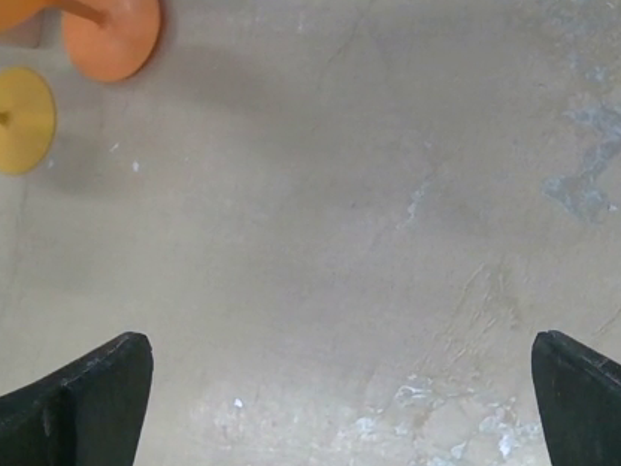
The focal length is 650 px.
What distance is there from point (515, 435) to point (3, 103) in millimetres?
402

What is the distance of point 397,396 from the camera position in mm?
352

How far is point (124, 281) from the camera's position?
1.412 feet

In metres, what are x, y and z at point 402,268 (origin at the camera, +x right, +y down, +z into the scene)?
(0.051, 0.020, 0.355)

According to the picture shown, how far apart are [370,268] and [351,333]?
1.54 inches

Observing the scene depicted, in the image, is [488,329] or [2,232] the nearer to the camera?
[488,329]

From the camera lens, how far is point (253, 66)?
0.397m

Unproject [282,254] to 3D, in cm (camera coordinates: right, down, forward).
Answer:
(-1.6, 1.3, 38.4)

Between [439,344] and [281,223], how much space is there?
0.116 metres

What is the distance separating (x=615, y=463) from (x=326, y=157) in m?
0.290

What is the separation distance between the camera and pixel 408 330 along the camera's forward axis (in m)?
0.352

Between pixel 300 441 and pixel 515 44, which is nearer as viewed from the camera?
pixel 515 44

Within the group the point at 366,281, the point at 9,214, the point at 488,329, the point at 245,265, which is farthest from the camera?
the point at 9,214

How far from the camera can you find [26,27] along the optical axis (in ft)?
1.492

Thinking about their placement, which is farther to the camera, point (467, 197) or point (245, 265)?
point (245, 265)

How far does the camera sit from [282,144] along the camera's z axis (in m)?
0.387

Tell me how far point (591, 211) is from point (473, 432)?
130 mm

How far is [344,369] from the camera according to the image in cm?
36.6

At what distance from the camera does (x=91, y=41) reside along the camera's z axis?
43.1 centimetres

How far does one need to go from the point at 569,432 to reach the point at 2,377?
44.8 centimetres

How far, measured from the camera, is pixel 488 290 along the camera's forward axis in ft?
1.100

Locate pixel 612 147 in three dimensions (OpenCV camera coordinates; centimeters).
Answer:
(14.9, -4.2, 31.4)

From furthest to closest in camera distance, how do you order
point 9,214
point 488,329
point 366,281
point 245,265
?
point 9,214, point 245,265, point 366,281, point 488,329
